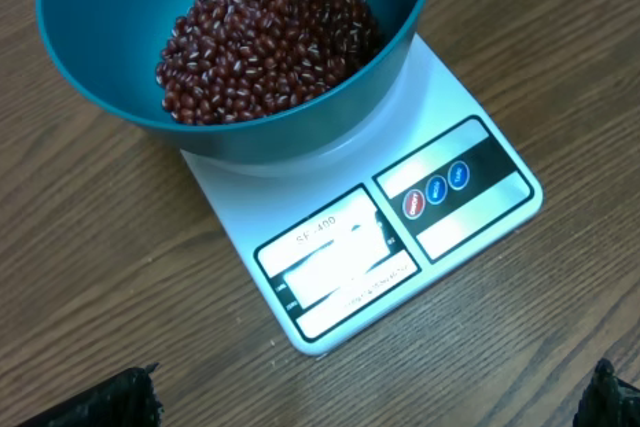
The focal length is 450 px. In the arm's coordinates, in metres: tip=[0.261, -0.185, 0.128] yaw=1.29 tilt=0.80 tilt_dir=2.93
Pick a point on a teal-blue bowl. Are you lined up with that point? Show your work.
Teal-blue bowl: at (106, 25)
Spot straight below the gripper: (392, 397)
Error right in the picture ≈ -0.134 m
Error up in the picture ≈ 0.166 m
Picture right, in the arm's axes = (cos(yaw), sin(yaw)) = (cos(1.29), sin(1.29)) = (0.277, 0.961)
Picture up, in the arm's axes = (-sin(yaw), cos(yaw)) = (-0.961, 0.277)
Move = error right * picture right + error up * picture up = -0.134 * (0.277, 0.961) + 0.166 * (-0.961, 0.277) = (-0.197, -0.083) m
Target = tip + move = (0.261, -0.185) + (-0.197, -0.083) = (0.064, -0.268) m
Distance to move = sqrt((-0.197)^2 + (-0.083)^2) = 0.214 m
Lined up (within 0.02 m)? 0.214 >= 0.02, so no
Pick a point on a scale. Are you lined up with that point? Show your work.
Scale: at (356, 220)
Spot straight below the gripper: (392, 397)
Error right in the picture ≈ -0.017 m
Error up in the picture ≈ 0.086 m
Picture right, in the arm's axes = (cos(yaw), sin(yaw)) = (cos(1.29), sin(1.29)) = (0.277, 0.961)
Picture up, in the arm's axes = (-sin(yaw), cos(yaw)) = (-0.961, 0.277)
Move = error right * picture right + error up * picture up = -0.017 * (0.277, 0.961) + 0.086 * (-0.961, 0.277) = (-0.087, 0.007) m
Target = tip + move = (0.261, -0.185) + (-0.087, 0.007) = (0.174, -0.178) m
Distance to move = sqrt((-0.087)^2 + 0.007^2) = 0.087 m
Lined up (within 0.02 m)? 0.087 >= 0.02, so no
